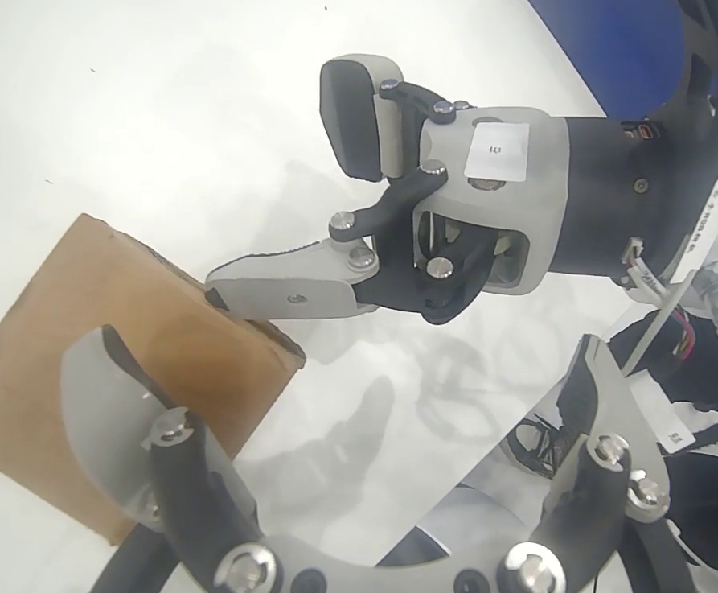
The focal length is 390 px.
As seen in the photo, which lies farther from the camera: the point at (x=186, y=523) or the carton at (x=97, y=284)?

carton at (x=97, y=284)

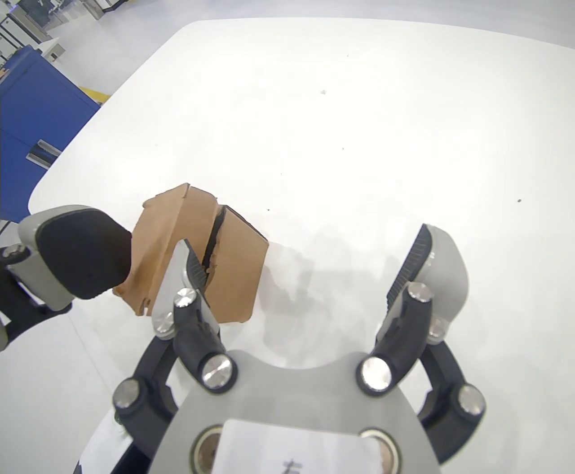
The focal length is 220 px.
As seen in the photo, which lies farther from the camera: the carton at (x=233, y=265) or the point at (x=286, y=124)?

point at (x=286, y=124)

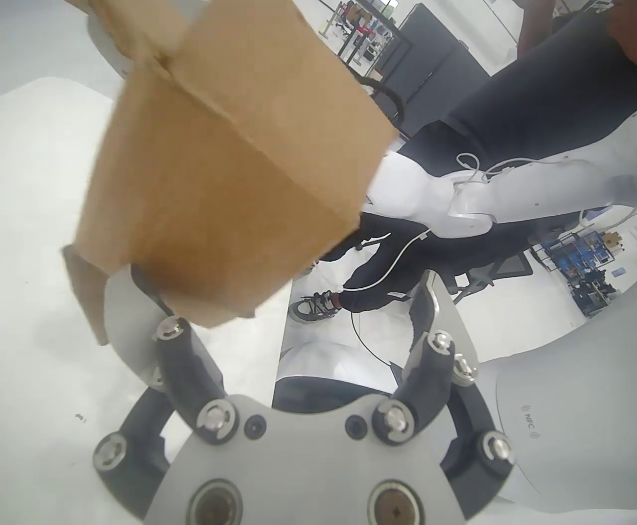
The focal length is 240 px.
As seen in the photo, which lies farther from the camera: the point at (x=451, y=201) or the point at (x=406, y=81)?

point at (x=406, y=81)

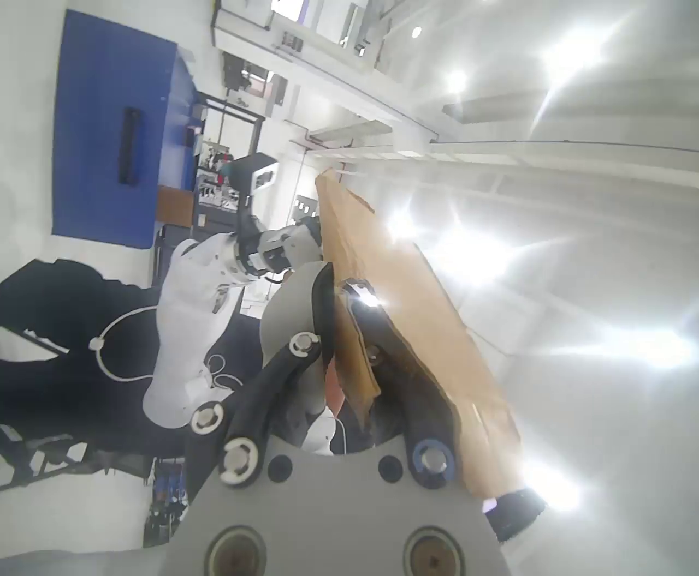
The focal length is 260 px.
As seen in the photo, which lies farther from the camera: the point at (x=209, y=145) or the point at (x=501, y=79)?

point at (x=209, y=145)

